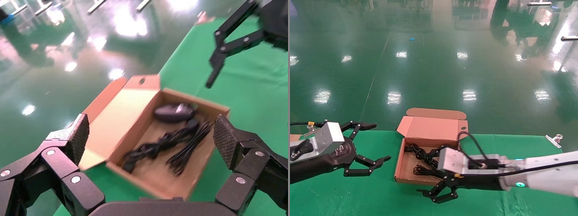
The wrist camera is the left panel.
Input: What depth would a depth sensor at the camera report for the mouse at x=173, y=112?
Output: The camera sees the mouse at x=173, y=112 at a depth of 49.4 cm.
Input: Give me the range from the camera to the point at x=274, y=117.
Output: The z-distance from the camera to the point at x=274, y=117 is 45.2 cm.
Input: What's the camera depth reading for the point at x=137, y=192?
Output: The point at x=137, y=192 sits 41.8 cm from the camera.
